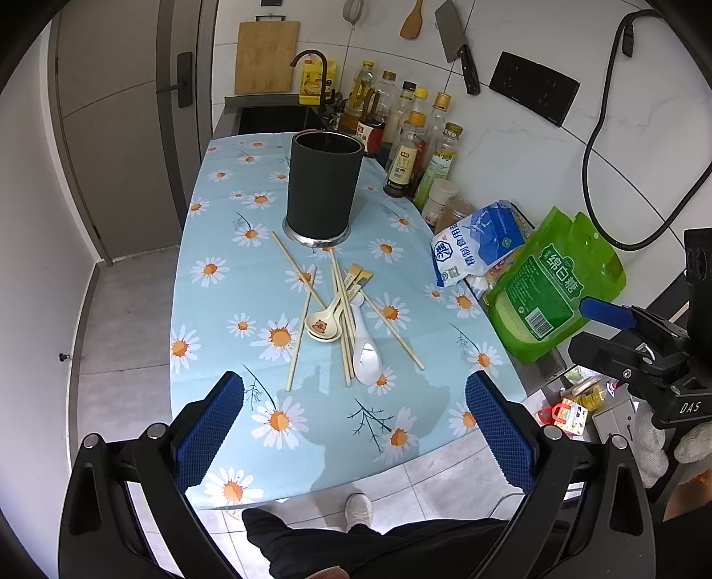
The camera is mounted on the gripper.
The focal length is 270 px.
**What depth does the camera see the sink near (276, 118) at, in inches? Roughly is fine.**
About 39 in from the camera.

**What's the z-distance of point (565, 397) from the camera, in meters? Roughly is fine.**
1.15 m.

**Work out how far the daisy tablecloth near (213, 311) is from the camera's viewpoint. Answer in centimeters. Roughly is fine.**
Somewhere near 34 cm.

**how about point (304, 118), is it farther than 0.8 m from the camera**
yes

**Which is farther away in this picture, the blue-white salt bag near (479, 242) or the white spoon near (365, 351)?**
Looks like the blue-white salt bag.

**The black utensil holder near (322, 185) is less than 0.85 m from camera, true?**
yes

